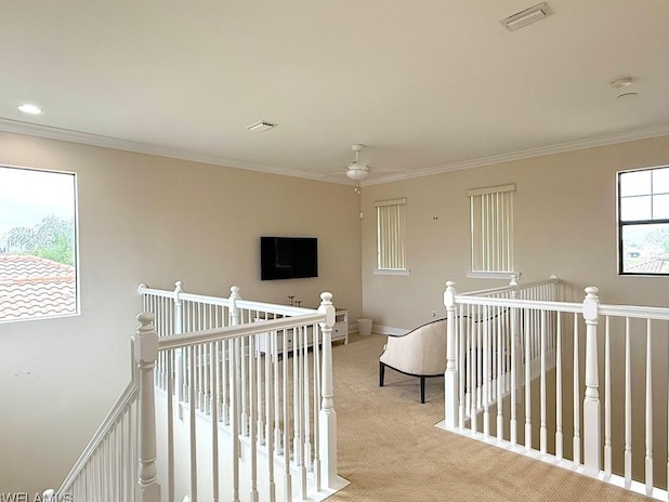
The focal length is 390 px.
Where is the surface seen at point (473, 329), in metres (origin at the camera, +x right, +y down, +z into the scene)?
(1.14, 0.64, 3.21)

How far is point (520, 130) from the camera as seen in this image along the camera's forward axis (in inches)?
166

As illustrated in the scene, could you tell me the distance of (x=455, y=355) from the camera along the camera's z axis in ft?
10.8

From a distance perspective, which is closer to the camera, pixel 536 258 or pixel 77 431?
pixel 77 431

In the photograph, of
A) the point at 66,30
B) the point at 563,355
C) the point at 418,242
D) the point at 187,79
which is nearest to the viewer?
the point at 66,30

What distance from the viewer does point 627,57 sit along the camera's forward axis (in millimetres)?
2612

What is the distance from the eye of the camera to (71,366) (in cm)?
400

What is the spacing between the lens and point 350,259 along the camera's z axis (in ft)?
22.8

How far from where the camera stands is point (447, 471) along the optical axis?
259cm

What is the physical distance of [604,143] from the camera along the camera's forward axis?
4.53m

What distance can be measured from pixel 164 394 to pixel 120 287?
1.26m

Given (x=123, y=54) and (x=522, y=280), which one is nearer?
(x=123, y=54)

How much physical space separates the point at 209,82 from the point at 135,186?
213cm

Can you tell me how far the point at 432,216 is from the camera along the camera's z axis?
6.14 metres

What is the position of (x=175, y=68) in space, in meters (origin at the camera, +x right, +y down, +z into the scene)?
(-1.07, -1.23, 2.68)

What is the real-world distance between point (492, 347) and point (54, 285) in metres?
4.22

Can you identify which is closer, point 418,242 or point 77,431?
point 77,431

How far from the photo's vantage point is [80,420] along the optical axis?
4.01 m

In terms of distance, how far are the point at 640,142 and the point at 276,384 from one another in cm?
465

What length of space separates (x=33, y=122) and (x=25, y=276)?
57.5 inches

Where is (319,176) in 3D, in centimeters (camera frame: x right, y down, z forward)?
(-24, -120, 641)

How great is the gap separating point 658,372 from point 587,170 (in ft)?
7.79

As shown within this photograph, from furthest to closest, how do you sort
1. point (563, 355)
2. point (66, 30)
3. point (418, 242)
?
point (418, 242) > point (563, 355) > point (66, 30)
